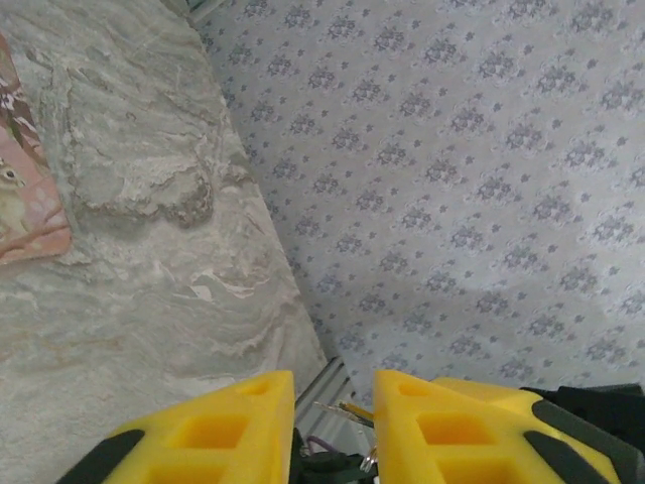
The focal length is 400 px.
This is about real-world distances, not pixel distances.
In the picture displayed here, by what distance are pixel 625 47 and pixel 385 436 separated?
0.703 meters

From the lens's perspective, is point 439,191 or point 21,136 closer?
point 21,136

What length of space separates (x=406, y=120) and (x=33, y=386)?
0.587 meters

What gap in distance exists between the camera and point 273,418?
0.222 ft

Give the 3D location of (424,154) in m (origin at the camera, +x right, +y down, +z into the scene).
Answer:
(0.170, -0.142, 0.643)

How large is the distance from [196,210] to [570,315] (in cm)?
58.6

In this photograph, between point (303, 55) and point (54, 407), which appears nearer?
point (54, 407)

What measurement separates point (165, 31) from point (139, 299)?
0.445m

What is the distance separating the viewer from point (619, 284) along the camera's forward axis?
58.6 centimetres

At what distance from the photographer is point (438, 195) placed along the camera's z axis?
64.9cm

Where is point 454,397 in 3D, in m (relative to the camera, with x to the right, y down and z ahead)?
(0.025, 0.029, 0.074)

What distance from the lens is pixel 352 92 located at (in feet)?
2.190

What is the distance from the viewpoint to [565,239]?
23.67 inches

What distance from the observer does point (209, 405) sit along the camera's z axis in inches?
2.86

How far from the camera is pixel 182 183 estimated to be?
53.1 cm

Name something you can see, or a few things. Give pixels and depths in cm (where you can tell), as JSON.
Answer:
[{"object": "flat pink printed box", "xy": [25, 202], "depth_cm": 25.8}, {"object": "padlock", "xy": [369, 462]}, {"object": "key", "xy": [339, 408]}]

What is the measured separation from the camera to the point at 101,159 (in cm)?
43.0

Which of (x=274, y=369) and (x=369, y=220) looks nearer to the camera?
(x=274, y=369)
